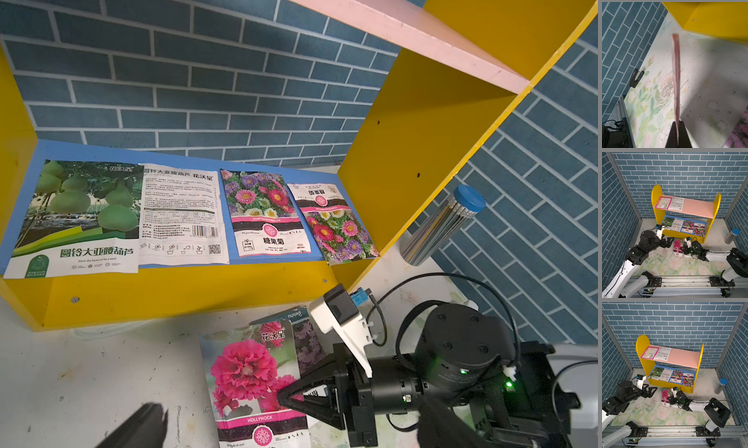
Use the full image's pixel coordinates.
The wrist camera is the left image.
How far does the TCP still need to travel forward to reach the level of the pink hollyhock-printed foil seed bag at (253, 386)?
157 mm
How far is the green gourd packet at (79, 214) from the end effector fingertips?
339 mm
How far would the fingers have to move in a straight line to touch the white printed packet at (179, 214)?
320 mm
The mixed-flower packet at (266, 214): how far in front of the fingers, along the direction the hand points?
339 mm
For alignment with the mixed-flower packet at (266, 214), would you move the gripper left or right?
left
quick check: the pink hollyhock-printed foil seed bag at (253, 386) left or right of the tool tip
left
The upside-down flower packet at (333, 224) - right of the hand or not? Return a boolean.
true
